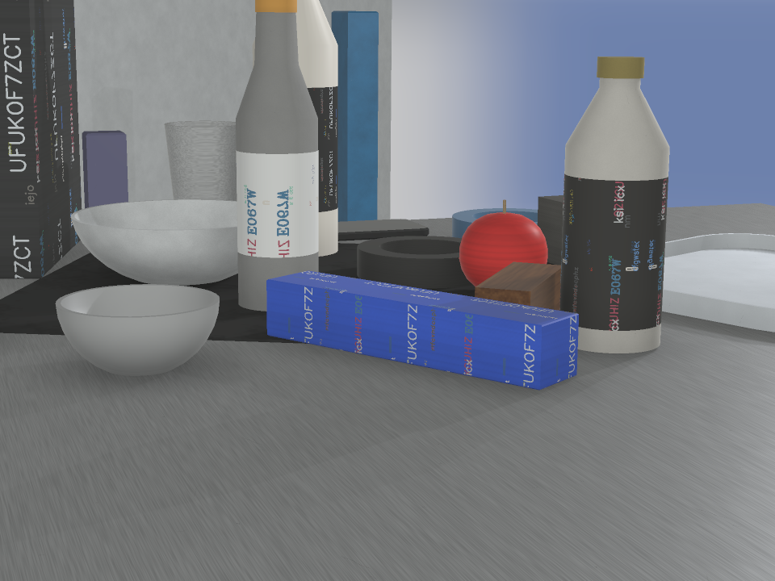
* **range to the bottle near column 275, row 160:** 96.4 cm
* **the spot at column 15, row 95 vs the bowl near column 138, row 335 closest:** the bowl near column 138, row 335
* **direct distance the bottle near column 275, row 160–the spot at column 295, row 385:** 22.4 cm
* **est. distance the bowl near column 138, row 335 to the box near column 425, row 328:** 17.3 cm
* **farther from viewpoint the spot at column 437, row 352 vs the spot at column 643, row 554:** the spot at column 437, row 352
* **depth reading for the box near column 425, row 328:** 82.7 cm
